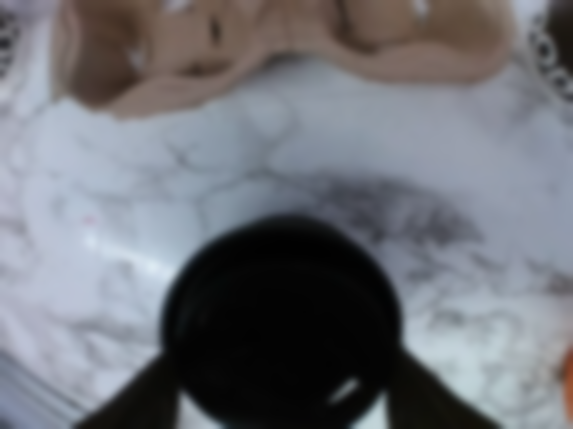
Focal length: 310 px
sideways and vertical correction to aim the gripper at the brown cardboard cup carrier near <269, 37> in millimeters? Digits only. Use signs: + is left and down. (5, -102)
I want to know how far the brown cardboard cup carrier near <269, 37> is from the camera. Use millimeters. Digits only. 110
